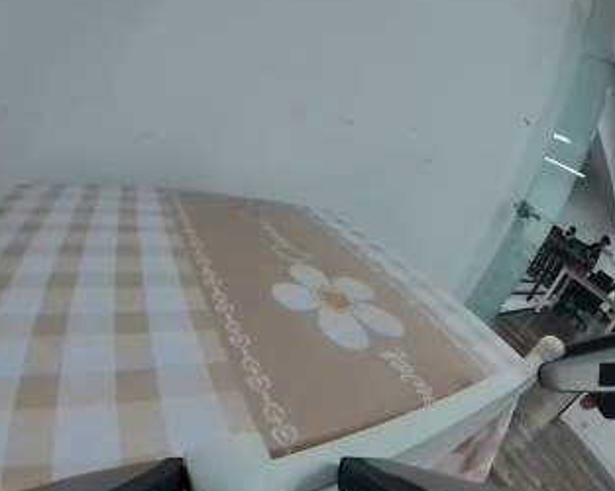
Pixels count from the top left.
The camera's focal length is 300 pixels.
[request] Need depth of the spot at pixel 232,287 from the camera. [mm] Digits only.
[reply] 327
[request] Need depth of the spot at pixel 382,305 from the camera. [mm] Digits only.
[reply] 411
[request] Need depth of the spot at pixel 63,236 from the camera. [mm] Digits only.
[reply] 310
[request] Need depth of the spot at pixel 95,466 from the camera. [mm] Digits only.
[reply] 106
